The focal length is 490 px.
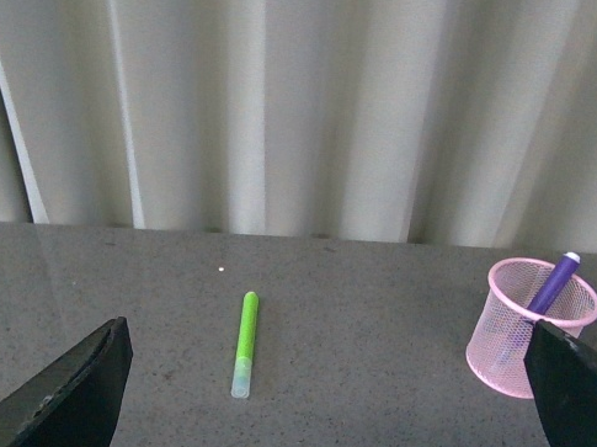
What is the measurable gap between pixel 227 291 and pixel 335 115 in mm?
247

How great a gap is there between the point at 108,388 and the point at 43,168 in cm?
59.3

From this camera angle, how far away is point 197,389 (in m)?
0.422

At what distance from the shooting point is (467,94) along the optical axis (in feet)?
1.980

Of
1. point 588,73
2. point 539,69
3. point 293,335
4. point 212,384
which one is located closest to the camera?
point 212,384

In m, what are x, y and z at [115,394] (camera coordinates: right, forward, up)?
(-0.035, 0.091, -0.033)

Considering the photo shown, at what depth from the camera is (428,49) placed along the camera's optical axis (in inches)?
20.83

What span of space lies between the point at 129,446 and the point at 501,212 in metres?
0.513

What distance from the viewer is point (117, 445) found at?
0.370 meters

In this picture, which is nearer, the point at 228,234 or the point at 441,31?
the point at 441,31

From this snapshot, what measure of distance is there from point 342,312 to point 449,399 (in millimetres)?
142

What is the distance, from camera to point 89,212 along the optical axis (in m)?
0.674

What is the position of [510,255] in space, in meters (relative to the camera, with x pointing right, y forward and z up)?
(0.281, 0.660, -0.043)

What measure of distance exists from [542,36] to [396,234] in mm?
282

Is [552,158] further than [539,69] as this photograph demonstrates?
Yes

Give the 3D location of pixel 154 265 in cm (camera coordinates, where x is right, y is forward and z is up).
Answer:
(-17.4, 58.4, -5.0)

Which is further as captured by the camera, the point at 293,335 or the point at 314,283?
the point at 314,283

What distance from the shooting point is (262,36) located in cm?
51.7

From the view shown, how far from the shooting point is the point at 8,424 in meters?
0.066

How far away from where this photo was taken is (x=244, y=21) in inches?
20.59

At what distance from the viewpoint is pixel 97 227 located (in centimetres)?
65.3

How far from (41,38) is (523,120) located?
0.547 m

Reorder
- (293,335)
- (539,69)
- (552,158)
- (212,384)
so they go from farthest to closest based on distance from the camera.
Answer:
(552,158)
(539,69)
(293,335)
(212,384)
